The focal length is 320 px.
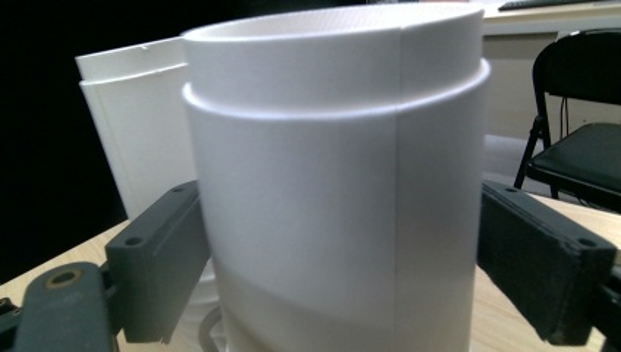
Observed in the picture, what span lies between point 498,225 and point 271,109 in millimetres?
64

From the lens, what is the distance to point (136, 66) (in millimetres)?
125

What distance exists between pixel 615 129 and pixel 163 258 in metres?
1.311

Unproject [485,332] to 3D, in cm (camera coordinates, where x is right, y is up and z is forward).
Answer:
(14.2, -12.6, 25.5)

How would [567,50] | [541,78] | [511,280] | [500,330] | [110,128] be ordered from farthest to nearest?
1. [541,78]
2. [567,50]
3. [500,330]
4. [110,128]
5. [511,280]

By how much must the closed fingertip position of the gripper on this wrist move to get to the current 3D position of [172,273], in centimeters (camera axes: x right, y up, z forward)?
(-4.0, -1.6, -4.0)

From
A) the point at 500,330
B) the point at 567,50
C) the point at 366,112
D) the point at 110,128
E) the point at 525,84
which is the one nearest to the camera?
the point at 366,112

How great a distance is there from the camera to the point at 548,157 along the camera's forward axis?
2.914 feet

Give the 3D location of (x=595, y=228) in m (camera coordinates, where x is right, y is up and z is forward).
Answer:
(0.300, -0.055, 0.332)

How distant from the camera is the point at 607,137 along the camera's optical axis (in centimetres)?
92.5

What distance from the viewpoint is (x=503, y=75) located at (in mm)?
1280

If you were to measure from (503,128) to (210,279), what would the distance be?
60.80 inches

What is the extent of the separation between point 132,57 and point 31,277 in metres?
0.435

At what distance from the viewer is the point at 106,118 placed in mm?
133

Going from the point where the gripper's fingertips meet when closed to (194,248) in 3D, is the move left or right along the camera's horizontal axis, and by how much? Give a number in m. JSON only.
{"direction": "left", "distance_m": 0.039}

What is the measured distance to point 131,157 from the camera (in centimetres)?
13.7

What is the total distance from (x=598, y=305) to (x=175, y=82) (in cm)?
14.6

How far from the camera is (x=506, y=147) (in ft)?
4.640

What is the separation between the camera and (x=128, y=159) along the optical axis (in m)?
0.137

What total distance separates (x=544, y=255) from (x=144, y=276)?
84mm

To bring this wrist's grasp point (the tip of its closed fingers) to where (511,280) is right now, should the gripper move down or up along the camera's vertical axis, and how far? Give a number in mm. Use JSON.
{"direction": "down", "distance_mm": 19}

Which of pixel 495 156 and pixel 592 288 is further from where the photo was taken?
pixel 495 156

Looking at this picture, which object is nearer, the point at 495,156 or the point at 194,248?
the point at 194,248

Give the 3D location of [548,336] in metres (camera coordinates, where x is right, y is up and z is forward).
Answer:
(0.052, -0.035, 0.068)

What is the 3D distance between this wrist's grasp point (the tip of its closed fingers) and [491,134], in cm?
156.5

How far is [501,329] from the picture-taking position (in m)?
0.254

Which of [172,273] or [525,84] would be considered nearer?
[172,273]
